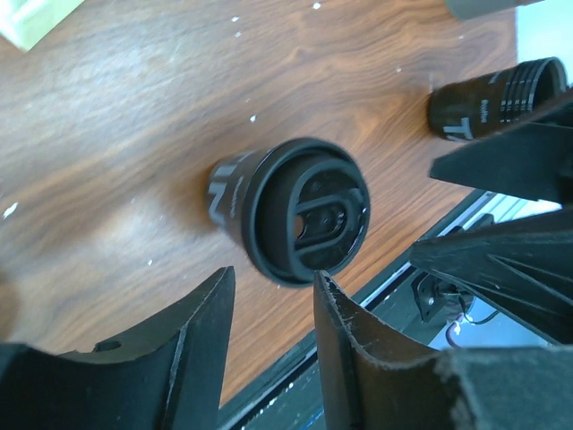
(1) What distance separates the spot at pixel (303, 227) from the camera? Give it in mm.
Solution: The camera is 194 mm from the spot at pixel (303, 227).
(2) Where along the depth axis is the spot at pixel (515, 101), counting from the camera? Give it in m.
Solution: Maybe 0.325 m.
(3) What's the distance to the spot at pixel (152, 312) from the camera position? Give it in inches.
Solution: Roughly 10.3 in from the viewpoint.
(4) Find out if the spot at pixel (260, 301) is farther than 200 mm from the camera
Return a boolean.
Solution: true
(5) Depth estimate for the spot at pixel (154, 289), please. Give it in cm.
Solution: It's 26.0 cm away.
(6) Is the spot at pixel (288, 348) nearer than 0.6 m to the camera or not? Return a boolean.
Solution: true
